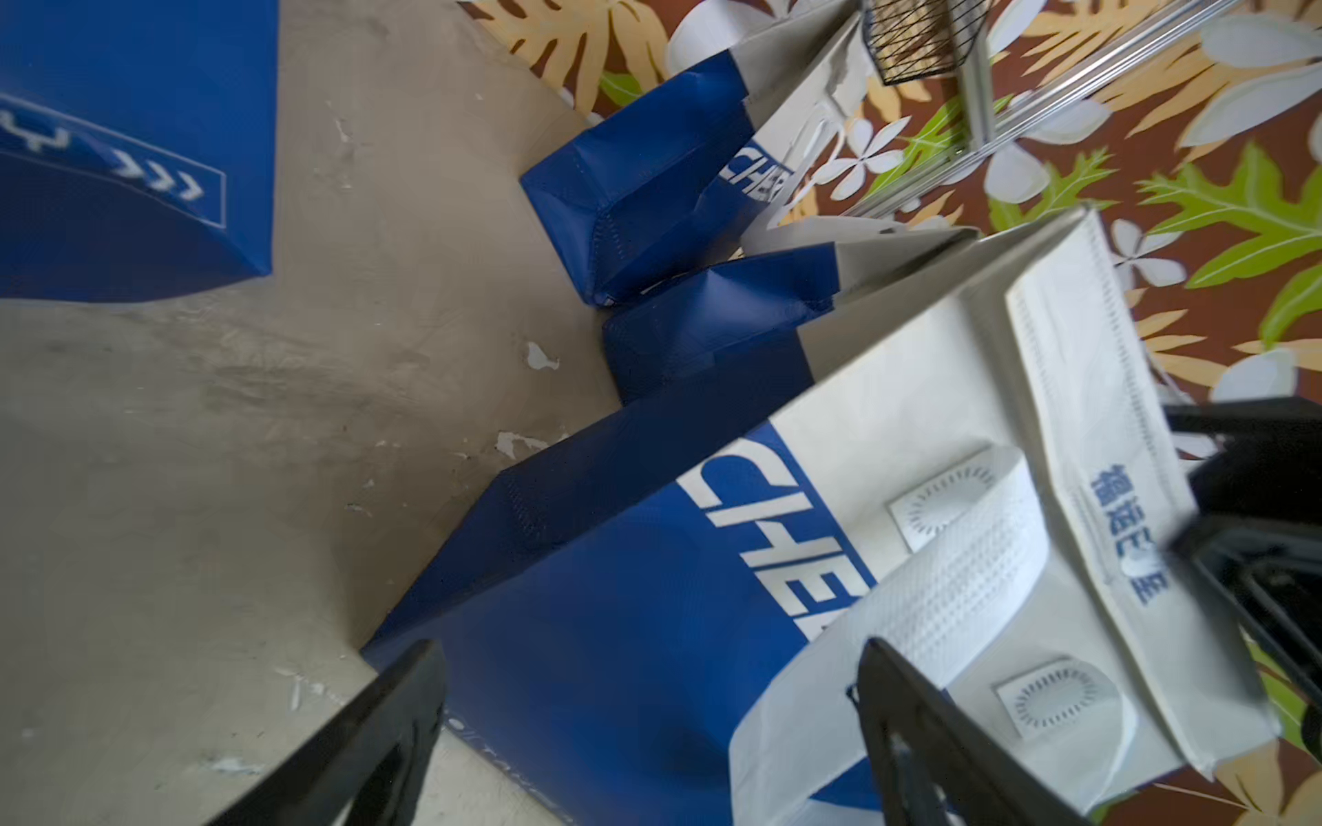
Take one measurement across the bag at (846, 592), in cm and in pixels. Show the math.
True size: about 26.3 cm
Edges: (457, 731), (1182, 474)
Size in pixels = sqrt((1182 - 457)^2 + (731 - 474)^2) = 769 px
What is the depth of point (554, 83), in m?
0.537
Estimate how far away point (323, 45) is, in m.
0.286
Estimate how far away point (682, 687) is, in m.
0.143
